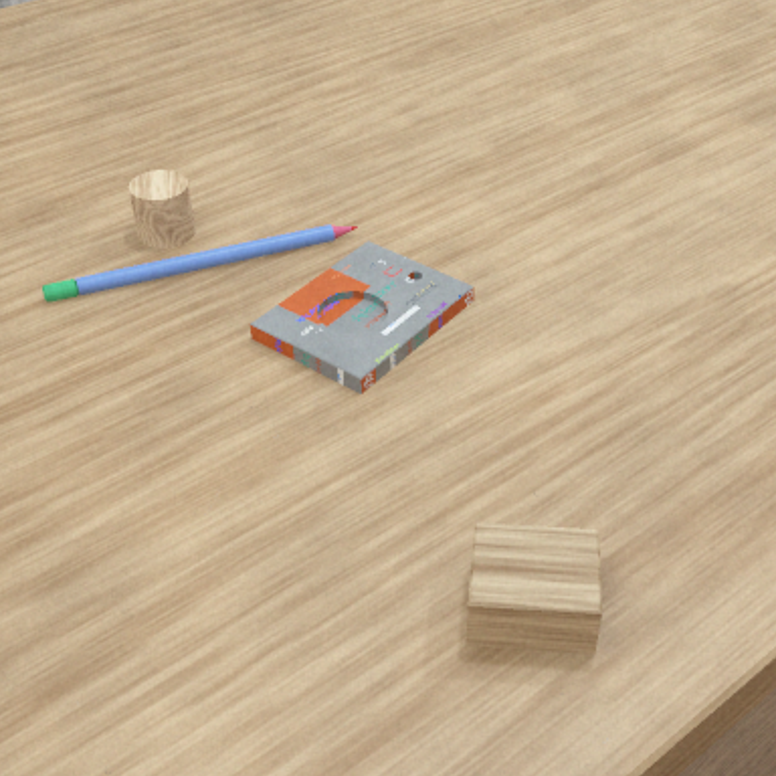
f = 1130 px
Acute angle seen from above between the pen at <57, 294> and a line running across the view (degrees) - 21°
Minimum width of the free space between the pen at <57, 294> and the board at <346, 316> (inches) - 0.7 inches
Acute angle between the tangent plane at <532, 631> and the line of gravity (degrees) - 0°
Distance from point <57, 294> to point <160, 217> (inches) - 2.4 inches
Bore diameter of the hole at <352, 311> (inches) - 1.2 inches
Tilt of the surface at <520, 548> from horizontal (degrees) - 0°
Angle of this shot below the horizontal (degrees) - 41°
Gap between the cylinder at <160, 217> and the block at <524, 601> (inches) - 9.3 inches
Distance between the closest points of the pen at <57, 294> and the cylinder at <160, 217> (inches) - 0.7 inches
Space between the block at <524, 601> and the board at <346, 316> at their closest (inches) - 3.9 inches
